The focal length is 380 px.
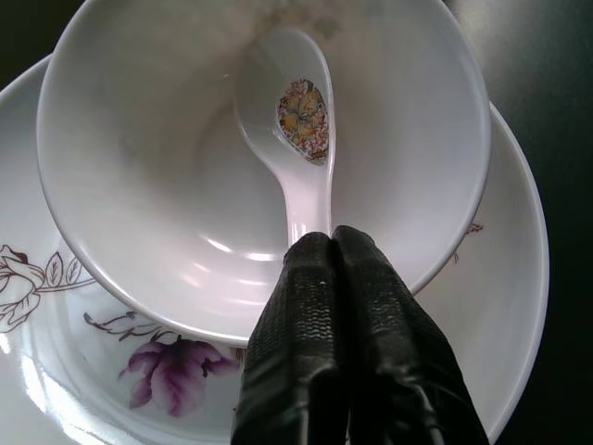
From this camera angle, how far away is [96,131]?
0.116 metres

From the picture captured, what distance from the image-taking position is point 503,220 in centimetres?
12.6

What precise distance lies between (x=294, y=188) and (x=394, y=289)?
0.239 ft

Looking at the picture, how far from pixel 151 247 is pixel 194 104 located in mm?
58

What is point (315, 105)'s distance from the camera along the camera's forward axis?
0.439ft

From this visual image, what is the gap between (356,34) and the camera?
12.5cm

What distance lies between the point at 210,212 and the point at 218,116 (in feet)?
0.128

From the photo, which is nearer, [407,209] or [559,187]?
[407,209]

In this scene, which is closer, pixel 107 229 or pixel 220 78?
pixel 107 229

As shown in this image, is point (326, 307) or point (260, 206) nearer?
point (326, 307)

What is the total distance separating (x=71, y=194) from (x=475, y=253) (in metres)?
0.130

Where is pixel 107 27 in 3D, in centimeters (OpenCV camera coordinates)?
(-5.5, -5.6, 11.0)

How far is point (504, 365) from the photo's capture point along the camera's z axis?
113mm

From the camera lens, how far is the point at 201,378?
131mm

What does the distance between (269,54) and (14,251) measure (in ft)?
0.404

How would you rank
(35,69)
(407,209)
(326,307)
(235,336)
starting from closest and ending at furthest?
(326,307)
(235,336)
(407,209)
(35,69)

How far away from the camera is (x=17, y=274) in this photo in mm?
141

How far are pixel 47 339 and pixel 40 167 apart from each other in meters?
0.069

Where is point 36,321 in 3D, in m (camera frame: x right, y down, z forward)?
(-0.094, 0.038, 0.136)

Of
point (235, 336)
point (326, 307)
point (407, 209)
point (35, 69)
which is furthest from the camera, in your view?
point (35, 69)

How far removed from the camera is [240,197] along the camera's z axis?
0.477ft

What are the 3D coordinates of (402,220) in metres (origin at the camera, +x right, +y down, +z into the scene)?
(0.035, 0.001, 0.125)

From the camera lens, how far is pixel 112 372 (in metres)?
0.131
